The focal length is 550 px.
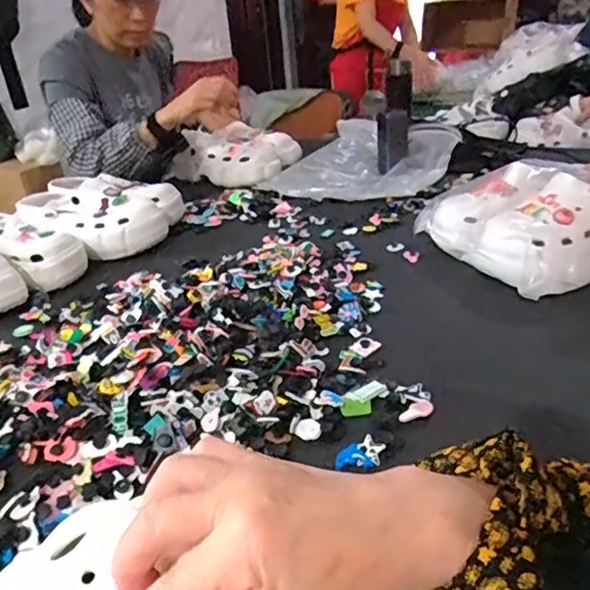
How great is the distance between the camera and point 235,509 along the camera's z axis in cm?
22.4

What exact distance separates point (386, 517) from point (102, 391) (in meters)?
0.387

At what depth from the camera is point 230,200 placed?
1121 mm

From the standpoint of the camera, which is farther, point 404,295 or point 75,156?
point 75,156

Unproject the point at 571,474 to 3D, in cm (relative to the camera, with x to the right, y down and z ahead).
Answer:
(14.1, 9.2, 28.1)

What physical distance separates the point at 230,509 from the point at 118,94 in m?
1.321

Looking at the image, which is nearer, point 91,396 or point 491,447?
point 491,447

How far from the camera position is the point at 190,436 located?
0.497 metres

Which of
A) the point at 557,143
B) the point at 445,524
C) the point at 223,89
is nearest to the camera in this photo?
the point at 445,524

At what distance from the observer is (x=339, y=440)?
1.595 ft

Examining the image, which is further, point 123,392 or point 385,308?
point 385,308

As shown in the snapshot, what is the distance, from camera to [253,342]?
1.998ft

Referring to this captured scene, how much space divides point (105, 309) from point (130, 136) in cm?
55.2

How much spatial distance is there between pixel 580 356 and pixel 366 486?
1.427ft

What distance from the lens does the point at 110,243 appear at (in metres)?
0.898

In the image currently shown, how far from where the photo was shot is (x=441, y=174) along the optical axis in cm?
114.1

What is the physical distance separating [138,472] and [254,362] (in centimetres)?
16.9

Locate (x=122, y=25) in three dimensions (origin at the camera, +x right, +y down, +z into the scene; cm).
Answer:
(-39.0, -60.9, 124.3)

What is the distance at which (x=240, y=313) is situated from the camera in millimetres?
632

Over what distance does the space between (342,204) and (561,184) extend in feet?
1.460

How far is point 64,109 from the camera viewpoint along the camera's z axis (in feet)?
3.879

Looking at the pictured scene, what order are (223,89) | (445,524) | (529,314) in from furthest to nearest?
(223,89) → (529,314) → (445,524)

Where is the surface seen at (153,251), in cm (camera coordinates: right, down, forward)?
(-24.3, -7.5, 94.7)
